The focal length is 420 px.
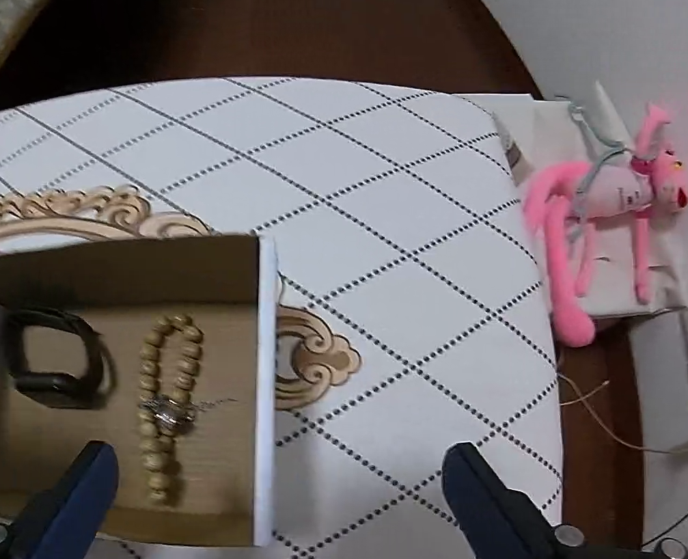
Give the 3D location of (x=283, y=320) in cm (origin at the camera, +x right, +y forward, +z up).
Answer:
(-3.2, 22.6, -2.2)

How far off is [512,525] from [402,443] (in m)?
0.142

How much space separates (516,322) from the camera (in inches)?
9.67

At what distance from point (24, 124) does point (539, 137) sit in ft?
2.413

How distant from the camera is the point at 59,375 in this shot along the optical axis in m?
0.162

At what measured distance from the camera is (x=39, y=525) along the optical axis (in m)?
0.057

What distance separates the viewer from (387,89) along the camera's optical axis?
313 millimetres

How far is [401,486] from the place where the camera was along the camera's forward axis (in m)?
0.199

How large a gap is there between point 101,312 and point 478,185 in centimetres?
25.7

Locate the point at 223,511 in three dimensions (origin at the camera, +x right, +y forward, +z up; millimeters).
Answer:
(-57, 179, -114)

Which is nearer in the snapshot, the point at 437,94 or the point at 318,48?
the point at 437,94

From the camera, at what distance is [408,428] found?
0.211m

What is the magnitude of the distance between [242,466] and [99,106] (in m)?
0.288

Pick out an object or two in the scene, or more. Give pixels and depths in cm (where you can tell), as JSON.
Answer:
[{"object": "wooden bead bracelet", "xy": [167, 405]}, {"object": "pink plush toy", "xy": [615, 206], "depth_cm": 57.4}, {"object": "black wristband", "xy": [56, 359], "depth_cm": 19.3}, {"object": "open cardboard box", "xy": [262, 357], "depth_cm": 14.6}]

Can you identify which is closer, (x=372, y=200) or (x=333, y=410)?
(x=333, y=410)

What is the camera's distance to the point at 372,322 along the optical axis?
232 millimetres

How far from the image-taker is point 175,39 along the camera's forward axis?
955 mm

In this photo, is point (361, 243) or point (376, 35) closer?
point (361, 243)
